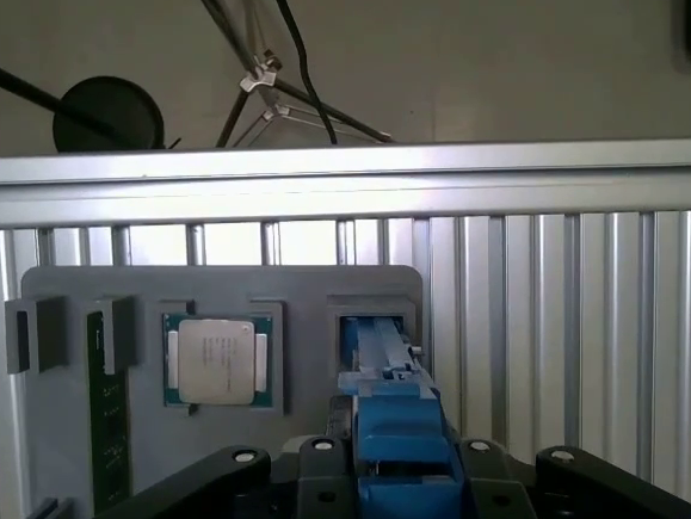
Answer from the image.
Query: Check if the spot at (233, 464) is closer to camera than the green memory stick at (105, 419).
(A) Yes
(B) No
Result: A
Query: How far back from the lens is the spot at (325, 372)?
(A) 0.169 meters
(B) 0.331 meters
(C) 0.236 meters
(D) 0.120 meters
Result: C
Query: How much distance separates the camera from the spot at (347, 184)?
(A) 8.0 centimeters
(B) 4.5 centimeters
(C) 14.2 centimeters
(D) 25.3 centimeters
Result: D
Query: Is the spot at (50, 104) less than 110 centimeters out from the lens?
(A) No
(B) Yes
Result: B
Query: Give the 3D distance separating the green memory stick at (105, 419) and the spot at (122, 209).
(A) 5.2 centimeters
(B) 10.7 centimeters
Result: B
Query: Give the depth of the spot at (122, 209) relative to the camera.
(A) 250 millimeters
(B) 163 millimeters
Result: A
